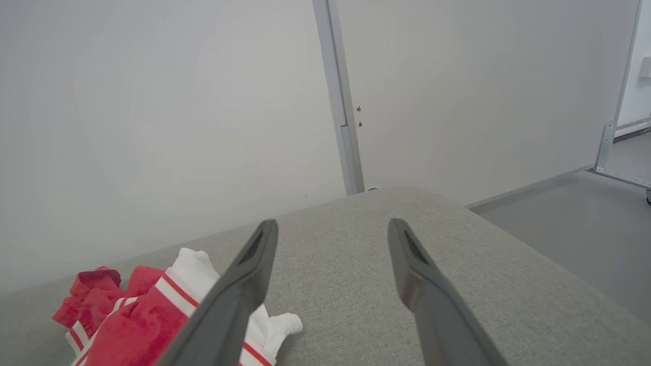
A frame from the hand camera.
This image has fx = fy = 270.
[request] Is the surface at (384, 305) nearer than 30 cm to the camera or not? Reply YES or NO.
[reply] YES.
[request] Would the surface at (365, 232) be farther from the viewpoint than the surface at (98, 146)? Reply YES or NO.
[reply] NO.
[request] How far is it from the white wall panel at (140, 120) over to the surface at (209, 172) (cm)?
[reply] 16.0 cm.
